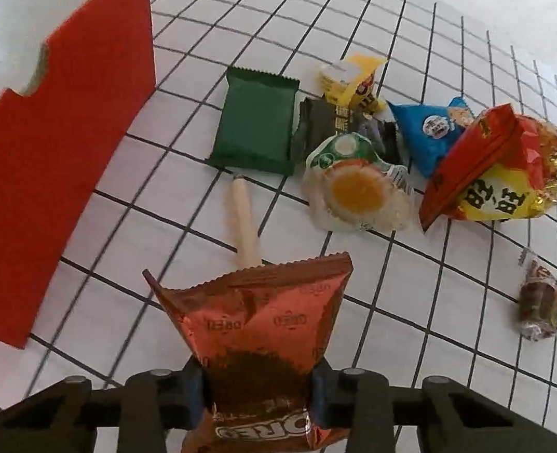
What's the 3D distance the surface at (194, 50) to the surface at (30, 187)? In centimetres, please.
Approximately 19.1 centimetres
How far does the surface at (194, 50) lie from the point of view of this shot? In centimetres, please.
Approximately 28.7 centimetres
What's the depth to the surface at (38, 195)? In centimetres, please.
Approximately 15.7 centimetres
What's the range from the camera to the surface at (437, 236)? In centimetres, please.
Approximately 24.0 centimetres
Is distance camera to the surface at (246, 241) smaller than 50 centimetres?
Yes
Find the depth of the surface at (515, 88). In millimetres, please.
Approximately 350 millimetres
